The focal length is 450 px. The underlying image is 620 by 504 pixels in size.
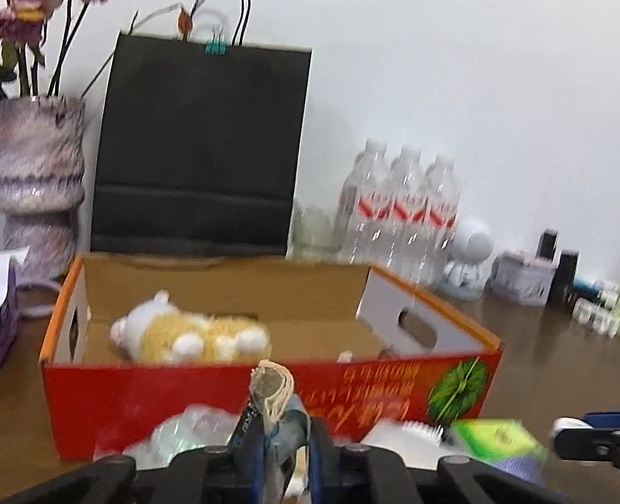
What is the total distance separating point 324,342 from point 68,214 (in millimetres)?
382

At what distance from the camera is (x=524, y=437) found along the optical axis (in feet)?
0.982

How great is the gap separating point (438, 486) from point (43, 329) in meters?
0.428

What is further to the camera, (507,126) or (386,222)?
(507,126)

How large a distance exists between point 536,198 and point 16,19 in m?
0.907

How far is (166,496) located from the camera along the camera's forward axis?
7.1 cm

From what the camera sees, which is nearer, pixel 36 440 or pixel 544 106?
pixel 36 440

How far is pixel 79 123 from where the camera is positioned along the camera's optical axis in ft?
1.709

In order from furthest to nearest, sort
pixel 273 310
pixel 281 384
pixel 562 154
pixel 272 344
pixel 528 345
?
pixel 562 154, pixel 528 345, pixel 273 310, pixel 272 344, pixel 281 384

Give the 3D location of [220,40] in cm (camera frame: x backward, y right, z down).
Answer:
(-61.9, -12.9, -32.1)

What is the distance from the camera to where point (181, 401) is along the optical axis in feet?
0.790

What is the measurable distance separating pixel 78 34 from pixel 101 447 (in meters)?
0.590

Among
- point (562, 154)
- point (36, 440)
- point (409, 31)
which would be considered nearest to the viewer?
point (36, 440)

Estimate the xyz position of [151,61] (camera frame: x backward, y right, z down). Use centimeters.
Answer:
(-51.1, -19.4, -24.6)

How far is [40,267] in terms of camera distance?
0.517 metres

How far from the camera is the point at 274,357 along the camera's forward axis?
0.422m

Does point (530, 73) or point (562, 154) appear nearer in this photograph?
point (530, 73)

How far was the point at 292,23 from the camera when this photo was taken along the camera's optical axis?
0.639 meters

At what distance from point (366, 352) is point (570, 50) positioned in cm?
79.6

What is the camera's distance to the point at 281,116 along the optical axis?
0.558 m

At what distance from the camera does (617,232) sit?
36.68 inches

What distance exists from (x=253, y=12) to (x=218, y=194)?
30.1 cm

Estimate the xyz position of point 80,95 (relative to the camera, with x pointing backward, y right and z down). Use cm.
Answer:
(-57.8, -32.9, -24.1)
